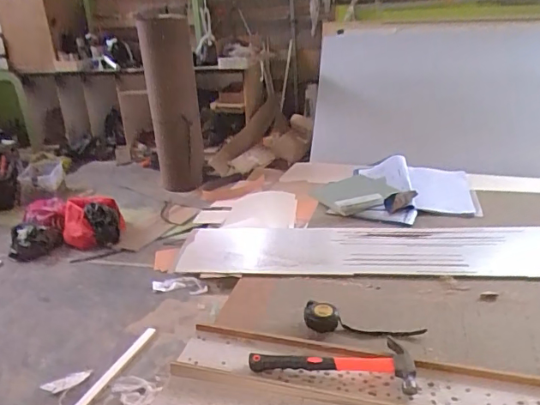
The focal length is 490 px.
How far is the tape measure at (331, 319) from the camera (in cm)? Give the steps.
Edges: (303, 312), (426, 332)
Real span parallel to the image plane ≈ 23.0 cm
Span in pixels = sqrt((426 - 303)^2 + (332 - 312)^2) = 125 px
Depth = focal length * real span / span in pixels = 490 * 23.0 / 125 = 90.2 cm
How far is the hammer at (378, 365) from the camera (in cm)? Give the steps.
Edges: (249, 354), (416, 379)
Real span parallel to the image plane ≈ 28.1 cm
Span in pixels = sqrt((416 - 249)^2 + (379 - 354)^2) = 169 px
Depth = focal length * real span / span in pixels = 490 * 28.1 / 169 = 81.5 cm
